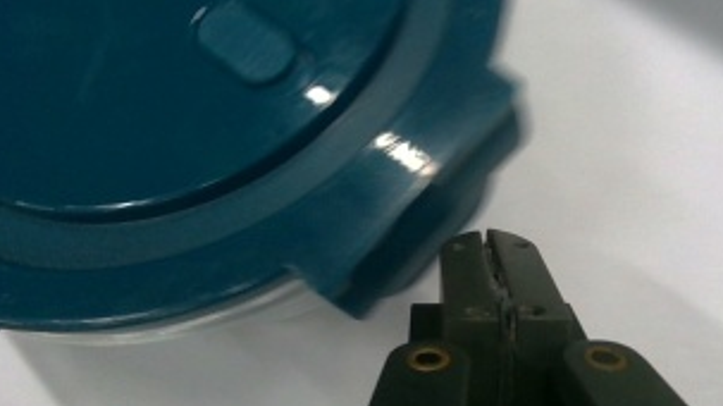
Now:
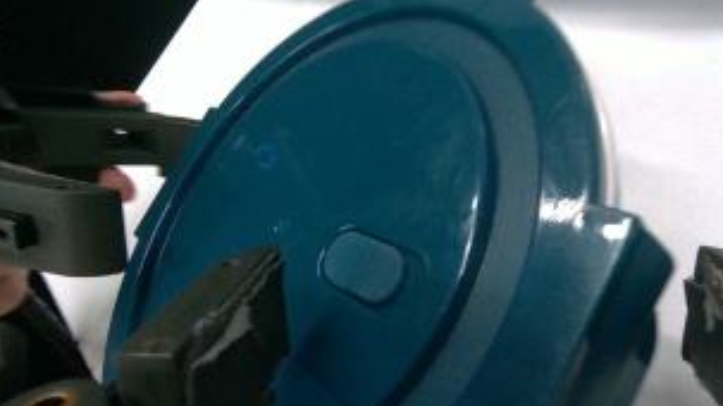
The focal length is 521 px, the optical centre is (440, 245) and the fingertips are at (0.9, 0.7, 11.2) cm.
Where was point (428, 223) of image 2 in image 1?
[328, 25]
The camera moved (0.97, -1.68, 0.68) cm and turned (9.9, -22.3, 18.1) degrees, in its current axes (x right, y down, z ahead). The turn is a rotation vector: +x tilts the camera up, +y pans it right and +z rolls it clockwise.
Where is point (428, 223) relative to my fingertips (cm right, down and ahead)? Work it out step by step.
In image 1: (328, 25)
Lens distortion: small
Without the rotation = (328, 25) rotated by (-9.9, 22.3, -18.1) degrees = (486, 139)
Shift in y = 139 − 223 = -84 px
Pixels from centre = 139 − 245 = -106 px
Depth = (focal length × move down − pixels from centre × move ahead) ÷ shift = (521 × (-1.68) − (-106) × 0.68) ÷ (-84) = (-875.28 − (-72.08)) ÷ (-84) = -803.2 ÷ (-84) = 9.6 cm
Right of the camera = (x − centre x) × depth ÷ focal length = (428 − 440) × 9.6 ÷ 521 = -0.2 cm
Down from the camera = (y − centre y) × depth ÷ focal length = (223 − 245) × 9.6 ÷ 521 = -0.4 cm
Offset = (right, down, depth) − fingertips = (-0.2, -0.4, 9.6) − (0.9, 0.7, 11.2) = (-1.1, -1.1, -1.6) cm
If I closed now, would that point be between the fingertips? maybe
